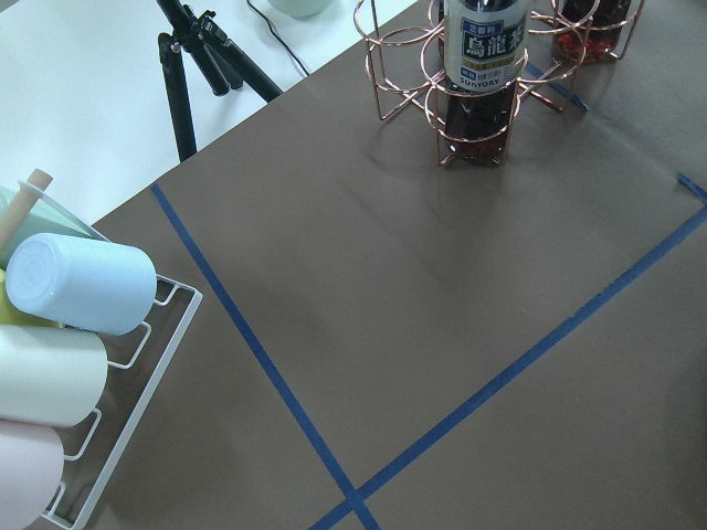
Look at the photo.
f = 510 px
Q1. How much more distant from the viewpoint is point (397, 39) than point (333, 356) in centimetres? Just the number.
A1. 13.7

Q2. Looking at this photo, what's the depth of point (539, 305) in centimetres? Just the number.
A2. 44.1

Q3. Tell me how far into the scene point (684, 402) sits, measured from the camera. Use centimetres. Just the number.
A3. 39.0

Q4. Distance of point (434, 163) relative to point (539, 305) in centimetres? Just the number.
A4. 17.6

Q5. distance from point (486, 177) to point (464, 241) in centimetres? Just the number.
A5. 7.3

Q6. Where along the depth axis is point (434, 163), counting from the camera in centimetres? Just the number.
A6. 51.8

